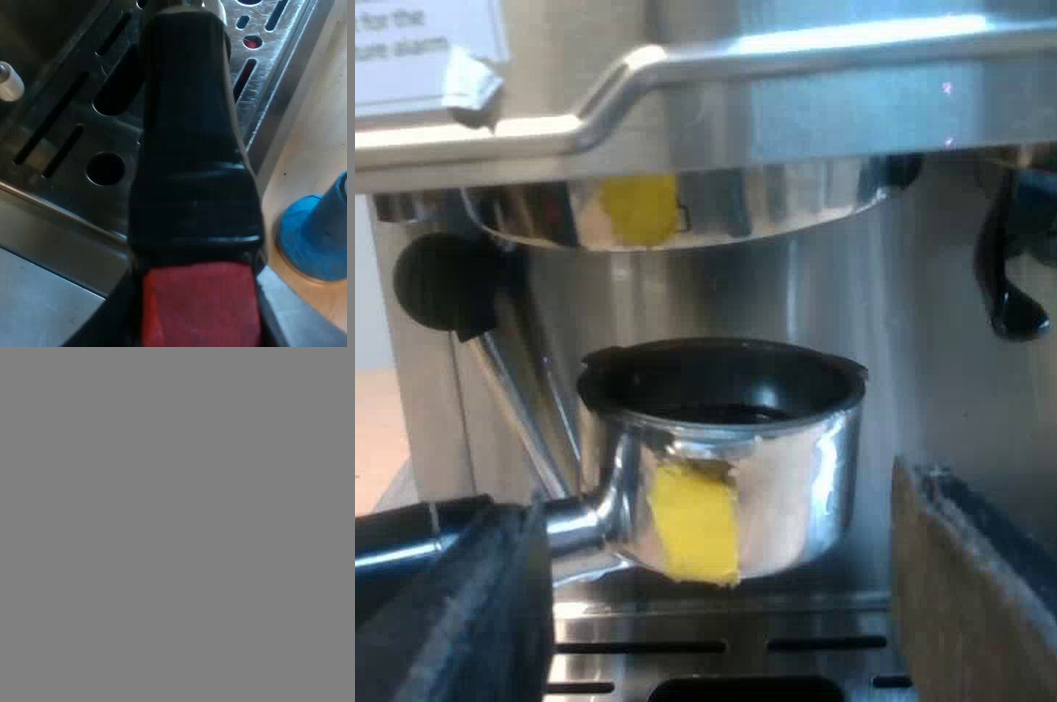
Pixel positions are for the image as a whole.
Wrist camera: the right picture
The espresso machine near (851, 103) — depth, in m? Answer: Around 0.127 m
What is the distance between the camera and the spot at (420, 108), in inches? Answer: Around 5.1 in
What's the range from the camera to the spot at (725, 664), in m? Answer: Around 0.270 m
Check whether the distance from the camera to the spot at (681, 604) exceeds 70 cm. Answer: No
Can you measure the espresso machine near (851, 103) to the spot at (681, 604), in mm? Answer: Around 208 mm
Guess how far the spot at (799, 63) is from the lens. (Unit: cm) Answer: Around 12.4 cm
